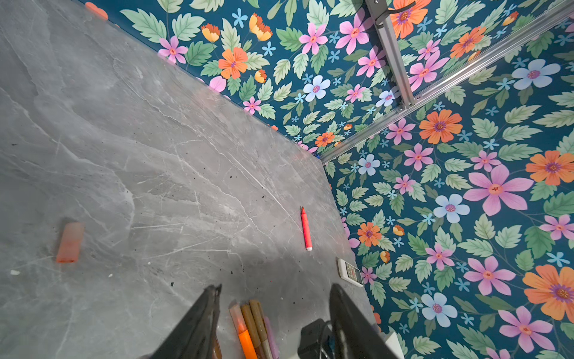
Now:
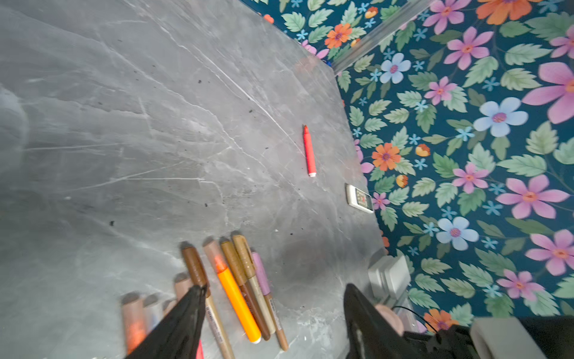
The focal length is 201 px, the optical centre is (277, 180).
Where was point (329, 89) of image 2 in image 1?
[318, 176]
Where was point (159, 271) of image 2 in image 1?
hidden
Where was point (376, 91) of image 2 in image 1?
[356, 179]
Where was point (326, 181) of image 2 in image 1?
[321, 255]
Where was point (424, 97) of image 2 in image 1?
[393, 188]
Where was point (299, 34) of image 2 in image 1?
[295, 137]
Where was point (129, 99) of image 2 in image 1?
[189, 192]
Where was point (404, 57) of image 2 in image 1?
[375, 157]
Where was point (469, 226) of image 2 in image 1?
[447, 302]
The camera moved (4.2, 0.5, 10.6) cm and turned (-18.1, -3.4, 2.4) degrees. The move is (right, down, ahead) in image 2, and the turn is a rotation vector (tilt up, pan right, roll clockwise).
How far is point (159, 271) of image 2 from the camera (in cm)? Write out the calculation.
Match in image 1: hidden, so can't triangulate
Depth by eye ≈ 21.3 cm
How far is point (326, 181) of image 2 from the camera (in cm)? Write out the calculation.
Match in image 1: (321, 255)
Lens distortion: small
Corrected for the turn = (321, 255) rotated by (18.1, 3.4, -2.4) degrees = (332, 187)
Parallax in x = 332 − 326 = 6 px, too small to triangulate
Depth by eye ≈ 50.1 cm
